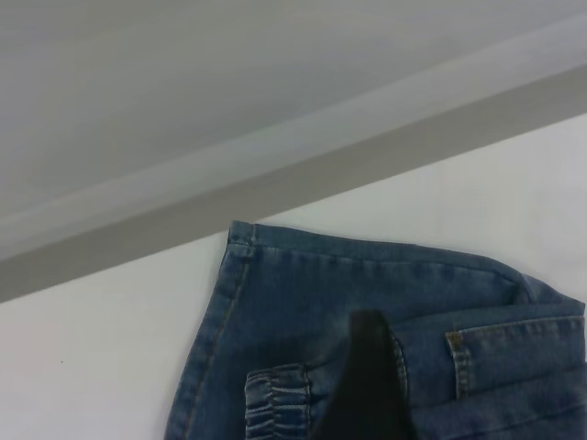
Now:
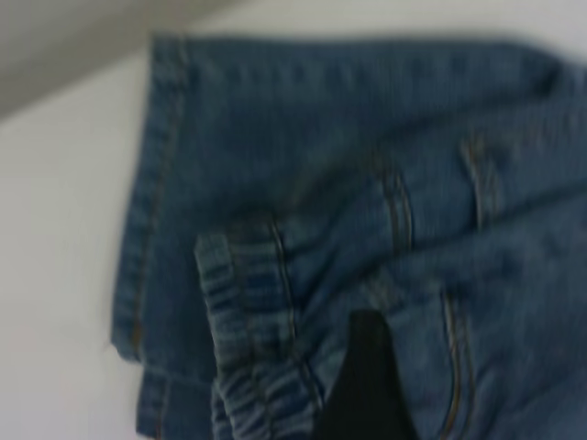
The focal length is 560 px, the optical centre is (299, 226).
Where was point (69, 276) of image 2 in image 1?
[136, 395]
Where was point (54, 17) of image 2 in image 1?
[164, 201]
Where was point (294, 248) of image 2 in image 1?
[319, 394]
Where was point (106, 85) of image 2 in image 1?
[194, 253]
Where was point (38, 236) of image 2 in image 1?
[120, 359]
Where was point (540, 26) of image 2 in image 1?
[512, 252]
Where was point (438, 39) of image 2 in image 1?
[438, 252]
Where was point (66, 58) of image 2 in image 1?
[167, 230]
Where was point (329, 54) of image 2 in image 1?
[358, 251]
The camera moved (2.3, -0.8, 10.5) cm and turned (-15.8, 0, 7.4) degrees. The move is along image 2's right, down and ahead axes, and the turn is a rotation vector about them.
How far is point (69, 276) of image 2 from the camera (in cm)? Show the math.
Match in image 1: (136, 395)
Lens distortion: small
Without the rotation = (136, 395) rotated by (15.8, 0, -7.4) degrees = (156, 254)
Disparity in x = 156 − 69 = 87 px
Pixels from centre = 156 − 299 = -143 px
Depth = (focal length × move right − pixels from centre × move ahead) / disparity = (560 × 2.3 − (-143) × 10.5) / 87 = (1288 − (-1501.5)) / 87 = 2789.5 / 87 = 32.1 cm
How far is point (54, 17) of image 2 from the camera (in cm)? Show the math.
Match in image 1: (164, 201)
Lens distortion: small
Without the rotation = (164, 201) rotated by (15.8, 0, -7.4) degrees = (145, 60)
Disparity in x = 145 − 54 = 91 px
Pixels from centre = 145 − 299 = -154 px
Depth = (focal length × move right − pixels from centre × move ahead) / disparity = (560 × 2.3 − (-154) × 10.5) / 91 = (1288 − (-1617)) / 91 = 2905 / 91 = 31.9 cm
